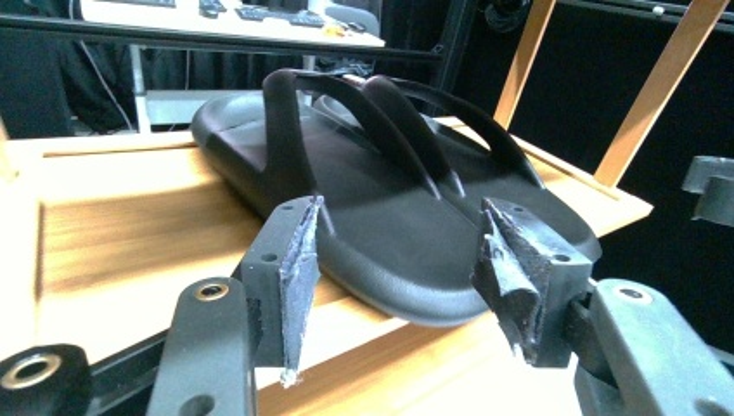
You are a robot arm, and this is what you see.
Prompt: So which is further, the spot at pixel x=265, y=42 or the spot at pixel x=338, y=330? Format: JSON
Response: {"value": "spot at pixel x=265, y=42"}

Prompt: how far away is the spot at pixel x=428, y=58 from the camera in this shot
(Unit: cm) Format: JSON
Response: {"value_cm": 133.9}

Prompt: camera to the spot at pixel x=75, y=113 distance pls
(Unit: cm) Format: JSON
Response: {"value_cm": 172.5}

Prompt: Estimate the true distance between the spot at pixel x=75, y=113 and the spot at pixel x=314, y=49. (Unit: cm) Format: JSON
Response: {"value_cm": 127.1}

Prompt: In terms of distance to the camera, which is greater: the spot at pixel x=314, y=49 or the spot at pixel x=698, y=285? Format: JSON
Response: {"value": "spot at pixel x=314, y=49"}

Prompt: What distance is the spot at pixel x=622, y=52 from the camera at (cm)? Format: JSON
Response: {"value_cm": 97.5}

